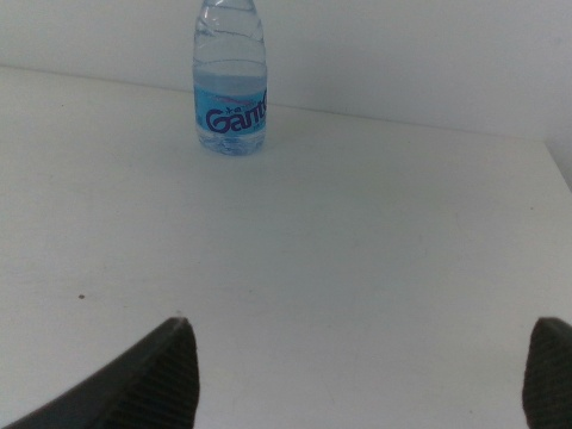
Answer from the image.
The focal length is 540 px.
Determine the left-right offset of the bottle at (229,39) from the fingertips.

left 3.8 in

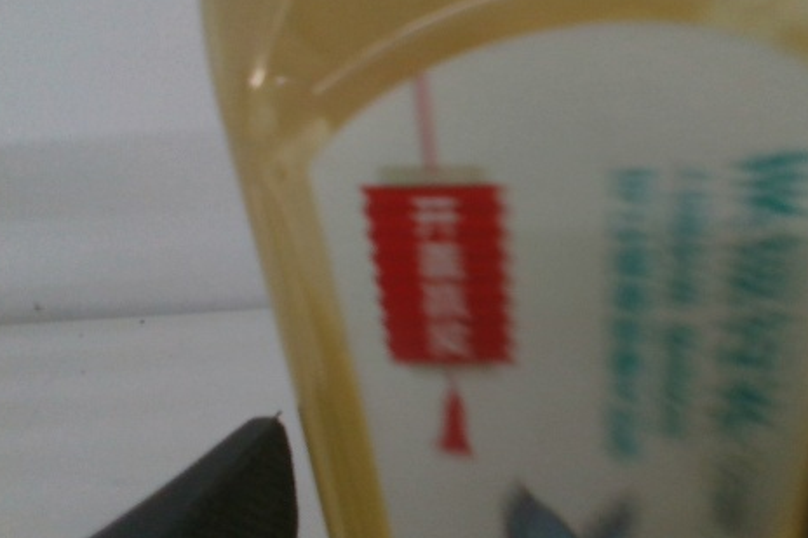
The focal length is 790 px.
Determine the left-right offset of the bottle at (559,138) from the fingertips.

right 0.5 in

